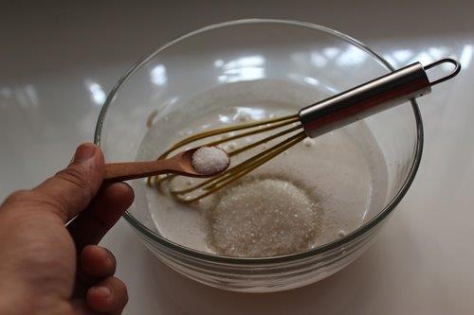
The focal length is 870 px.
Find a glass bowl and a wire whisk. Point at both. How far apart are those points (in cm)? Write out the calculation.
Glass bowl: at (257, 67), depth ≈ 67.5 cm
Wire whisk: at (304, 124), depth ≈ 53.2 cm
Gap across the image ≈ 5.6 cm
Depth gap = 67.5 - 53.2 = 14.3 cm
Straight-line distance = √(gap across the image² + depth gap²) = √(5.6² + 14.3²) = 15.4 cm
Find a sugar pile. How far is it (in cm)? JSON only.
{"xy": [264, 219], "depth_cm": 56.4}
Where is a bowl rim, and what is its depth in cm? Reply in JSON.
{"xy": [287, 256], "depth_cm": 48.5}
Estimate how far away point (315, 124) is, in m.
0.531
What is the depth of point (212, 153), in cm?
53.9
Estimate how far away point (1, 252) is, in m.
0.451
